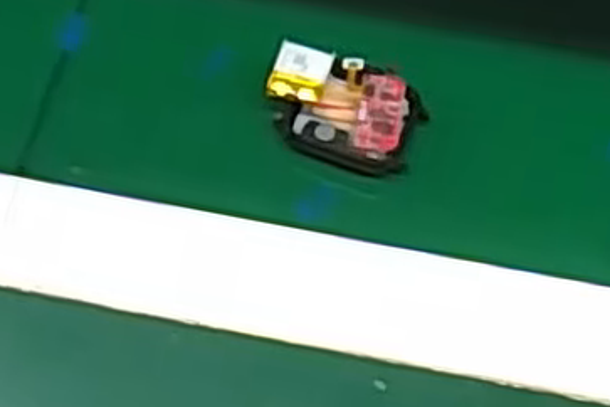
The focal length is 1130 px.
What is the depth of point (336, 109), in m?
0.388
